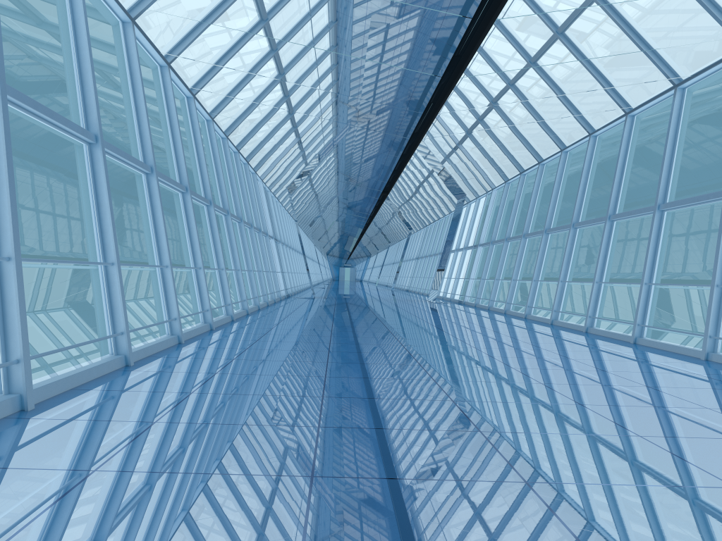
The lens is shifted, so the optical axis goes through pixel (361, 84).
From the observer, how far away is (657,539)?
223 cm

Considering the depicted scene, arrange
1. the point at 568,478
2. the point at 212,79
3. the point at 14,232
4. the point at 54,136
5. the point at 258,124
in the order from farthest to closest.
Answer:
the point at 54,136 > the point at 258,124 > the point at 212,79 > the point at 14,232 > the point at 568,478

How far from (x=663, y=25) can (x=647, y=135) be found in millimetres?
32507

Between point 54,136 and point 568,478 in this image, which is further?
point 54,136

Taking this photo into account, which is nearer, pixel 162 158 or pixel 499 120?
pixel 499 120

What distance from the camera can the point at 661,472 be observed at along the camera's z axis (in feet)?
9.98

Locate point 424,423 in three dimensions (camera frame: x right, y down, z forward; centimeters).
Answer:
(42, 221, 389)

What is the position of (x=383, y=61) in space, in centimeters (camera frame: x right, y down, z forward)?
(31, -32, 819)

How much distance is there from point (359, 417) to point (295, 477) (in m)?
1.32

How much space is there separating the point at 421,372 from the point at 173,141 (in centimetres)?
624

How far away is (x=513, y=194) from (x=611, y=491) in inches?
1407

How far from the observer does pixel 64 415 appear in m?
3.76

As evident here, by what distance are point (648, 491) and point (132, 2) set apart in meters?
7.74

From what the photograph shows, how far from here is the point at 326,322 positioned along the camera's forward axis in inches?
462

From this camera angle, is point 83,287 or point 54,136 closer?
point 83,287

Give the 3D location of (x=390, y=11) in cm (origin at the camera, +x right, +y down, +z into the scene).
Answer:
(33, -81, 665)

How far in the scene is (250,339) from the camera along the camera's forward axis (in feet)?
27.4

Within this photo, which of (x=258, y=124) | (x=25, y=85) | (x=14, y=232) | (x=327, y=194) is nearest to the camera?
(x=14, y=232)

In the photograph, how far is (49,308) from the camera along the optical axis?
27.2m

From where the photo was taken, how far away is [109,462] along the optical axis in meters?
2.90

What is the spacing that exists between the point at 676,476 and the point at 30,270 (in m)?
32.1

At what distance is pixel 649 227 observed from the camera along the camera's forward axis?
32468mm

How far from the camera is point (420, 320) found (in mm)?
13199
